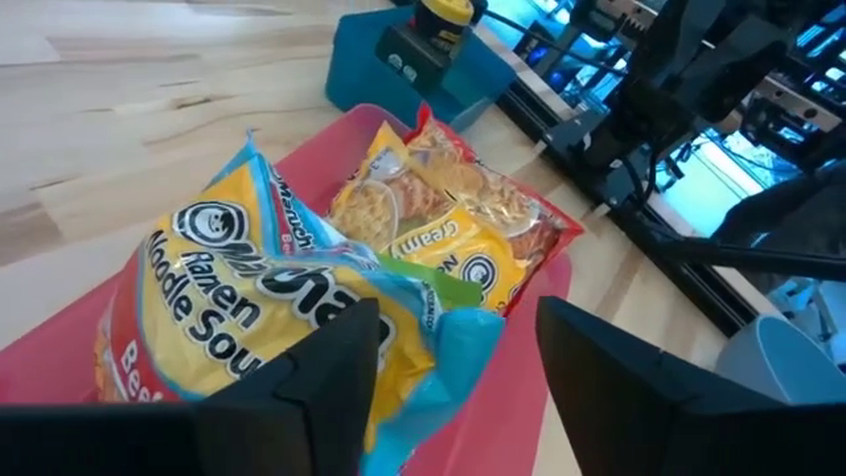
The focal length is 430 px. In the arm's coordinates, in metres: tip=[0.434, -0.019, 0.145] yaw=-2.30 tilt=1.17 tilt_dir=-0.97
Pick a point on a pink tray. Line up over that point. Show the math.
Pink tray: pixel (513, 364)
Going straight down, the gripper lands at: (446, 333)
Gap right in the picture ~ 0.112 m
Gap up in the picture ~ 0.065 m (as if seen from straight overhead; perspective puts the point's pixel below the landing spot)
Picture right, in the arm's axes = (cos(yaw), sin(yaw)) = (cos(-2.30), sin(-2.30)) = (-0.666, -0.746)
Picture up, in the arm's axes = (-sin(yaw), cos(yaw)) = (0.746, -0.666)
Move = gap right * picture right + gap up * picture up = 0.112 * (-0.666, -0.746) + 0.065 * (0.746, -0.666) = (-0.026, -0.127) m
Goal = tip + move = (0.434, -0.019) + (-0.026, -0.127) = (0.408, -0.146) m
Distance to move = sqrt((-0.026)**2 + (-0.127)**2) = 0.130 m
Lined up already (within 0.02 m)? 0.130 >= 0.02, so no
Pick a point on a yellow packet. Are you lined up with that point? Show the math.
Yellow packet: pixel (450, 245)
Going straight down, the gripper lands at: (446, 333)
Gap right in the picture ~ 0.043 m
Gap up in the picture ~ 0.101 m
Picture right, in the arm's axes = (cos(yaw), sin(yaw)) = (cos(-2.30), sin(-2.30)) = (-0.666, -0.746)
Picture up, in the arm's axes = (-sin(yaw), cos(yaw)) = (0.746, -0.666)
Move = gap right * picture right + gap up * picture up = 0.043 * (-0.666, -0.746) + 0.101 * (0.746, -0.666) = (0.047, -0.099) m
Goal = tip + move = (0.434, -0.019) + (0.047, -0.099) = (0.481, -0.118) m
Distance to move = sqrt(0.047**2 + (-0.099)**2) = 0.110 m
Lined up (within 0.02 m)? 0.110 >= 0.02, so no
